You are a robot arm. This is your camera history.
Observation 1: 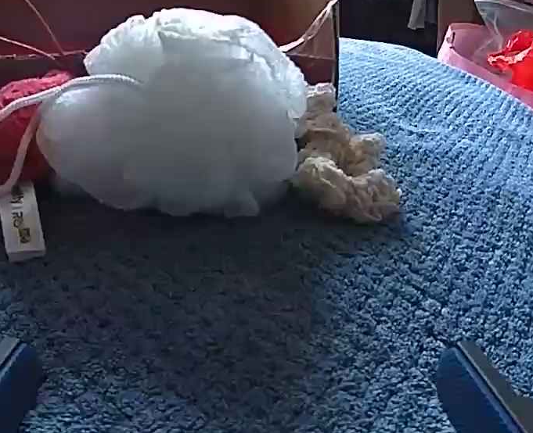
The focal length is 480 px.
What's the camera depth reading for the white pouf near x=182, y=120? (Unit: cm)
around 14.5 cm
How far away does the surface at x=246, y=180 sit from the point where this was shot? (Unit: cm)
around 15.5 cm
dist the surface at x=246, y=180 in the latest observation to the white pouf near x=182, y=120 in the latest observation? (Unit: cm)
around 2.8 cm
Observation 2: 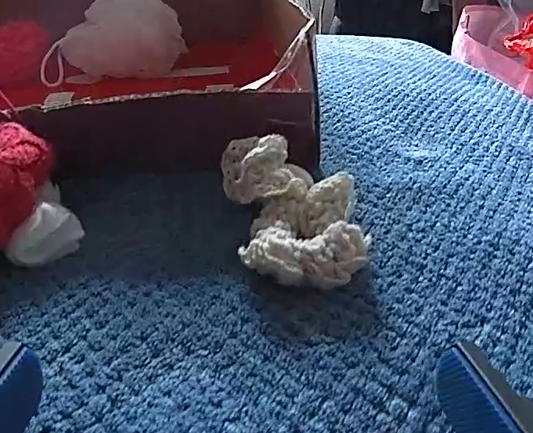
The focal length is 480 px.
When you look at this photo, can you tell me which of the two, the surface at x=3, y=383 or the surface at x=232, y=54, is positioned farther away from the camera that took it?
the surface at x=232, y=54
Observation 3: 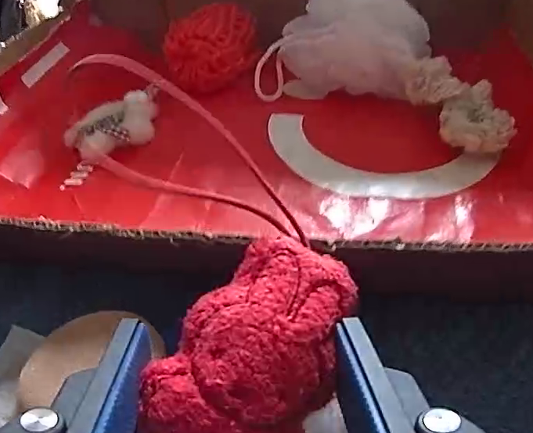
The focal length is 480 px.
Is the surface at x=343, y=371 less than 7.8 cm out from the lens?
no
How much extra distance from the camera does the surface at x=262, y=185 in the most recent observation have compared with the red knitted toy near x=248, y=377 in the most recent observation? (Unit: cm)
around 13.3 cm
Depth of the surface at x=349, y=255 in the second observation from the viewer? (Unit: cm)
around 15.3 cm
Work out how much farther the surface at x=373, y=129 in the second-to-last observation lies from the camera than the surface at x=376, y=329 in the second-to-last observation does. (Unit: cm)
around 13.2 cm
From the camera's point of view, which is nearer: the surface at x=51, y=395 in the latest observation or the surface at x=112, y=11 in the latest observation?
the surface at x=51, y=395 in the latest observation
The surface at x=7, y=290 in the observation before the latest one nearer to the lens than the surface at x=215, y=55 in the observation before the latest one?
yes
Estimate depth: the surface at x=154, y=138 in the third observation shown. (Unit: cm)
around 28.6 cm
